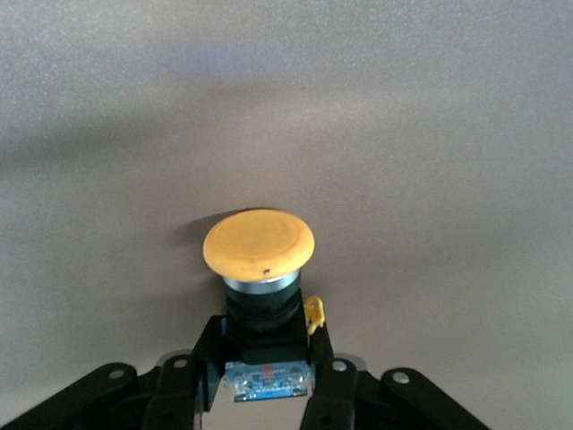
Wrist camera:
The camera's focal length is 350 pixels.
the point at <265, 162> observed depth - 5.0 inches
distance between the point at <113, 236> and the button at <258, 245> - 2.3 inches
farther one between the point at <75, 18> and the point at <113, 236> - The point at <113, 236>
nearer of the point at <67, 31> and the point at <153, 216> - The point at <67, 31>
